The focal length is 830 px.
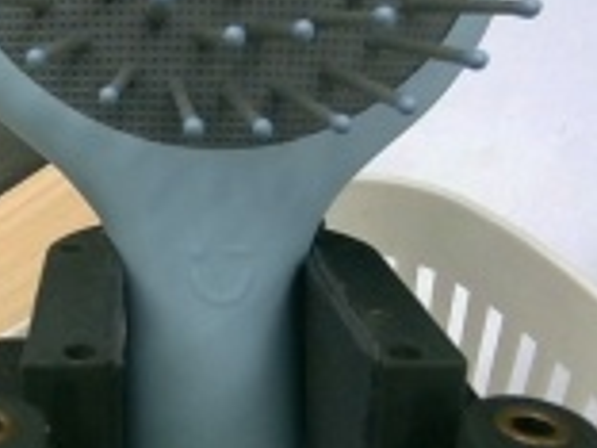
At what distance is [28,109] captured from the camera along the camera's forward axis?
85 millimetres

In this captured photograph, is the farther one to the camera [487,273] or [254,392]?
[487,273]

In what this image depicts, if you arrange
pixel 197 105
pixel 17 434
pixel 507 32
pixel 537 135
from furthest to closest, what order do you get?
1. pixel 507 32
2. pixel 537 135
3. pixel 197 105
4. pixel 17 434

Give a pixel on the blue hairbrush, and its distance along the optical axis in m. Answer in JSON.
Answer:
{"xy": [227, 24], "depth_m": 0.086}

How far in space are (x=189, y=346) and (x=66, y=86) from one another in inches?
1.24

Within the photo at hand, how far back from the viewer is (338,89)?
90 millimetres

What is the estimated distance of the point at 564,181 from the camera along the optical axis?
0.32 m

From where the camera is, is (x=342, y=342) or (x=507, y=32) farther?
(x=507, y=32)

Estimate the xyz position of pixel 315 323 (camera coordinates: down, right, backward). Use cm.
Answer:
(1.1, 0.1, -9.3)

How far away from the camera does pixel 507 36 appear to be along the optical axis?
0.40 metres

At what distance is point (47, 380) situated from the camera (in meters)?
0.07

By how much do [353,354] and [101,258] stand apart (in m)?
0.03

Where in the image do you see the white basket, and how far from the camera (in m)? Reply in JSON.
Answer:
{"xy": [552, 335], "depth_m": 0.150}

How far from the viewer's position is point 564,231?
1.000 feet

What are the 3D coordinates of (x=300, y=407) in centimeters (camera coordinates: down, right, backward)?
(2.1, 0.0, -9.8)

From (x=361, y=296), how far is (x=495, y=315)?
0.296 feet

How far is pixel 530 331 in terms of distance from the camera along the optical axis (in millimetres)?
155

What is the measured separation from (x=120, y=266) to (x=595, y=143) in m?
0.28

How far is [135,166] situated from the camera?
8.8cm
